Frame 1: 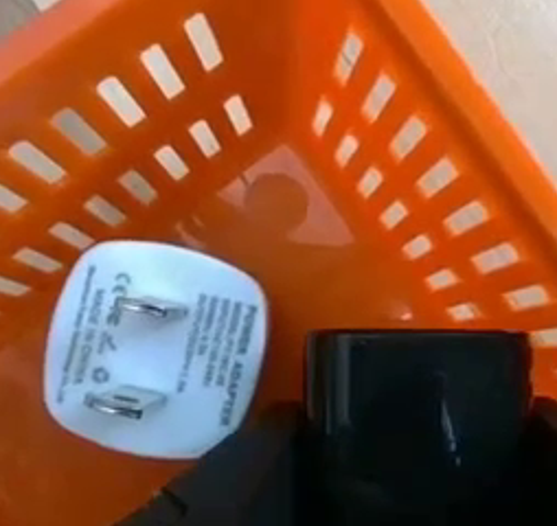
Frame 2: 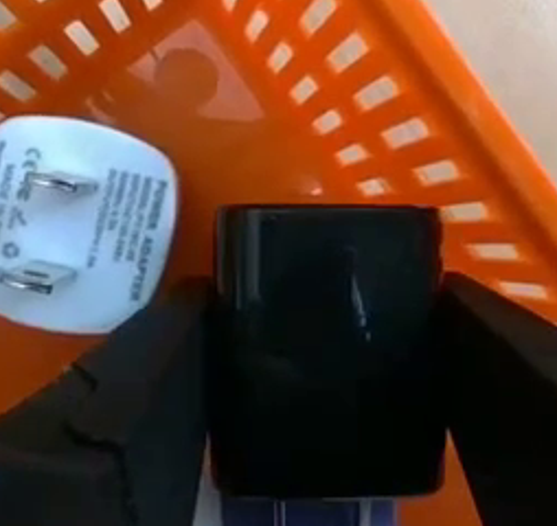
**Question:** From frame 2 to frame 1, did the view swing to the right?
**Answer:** no

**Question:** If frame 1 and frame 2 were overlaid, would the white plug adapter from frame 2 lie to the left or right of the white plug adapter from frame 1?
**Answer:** left

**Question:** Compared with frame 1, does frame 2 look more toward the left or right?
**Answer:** right

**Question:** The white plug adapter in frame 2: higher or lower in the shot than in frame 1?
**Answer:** higher

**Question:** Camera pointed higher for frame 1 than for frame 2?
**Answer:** yes

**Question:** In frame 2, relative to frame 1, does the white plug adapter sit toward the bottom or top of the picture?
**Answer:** top

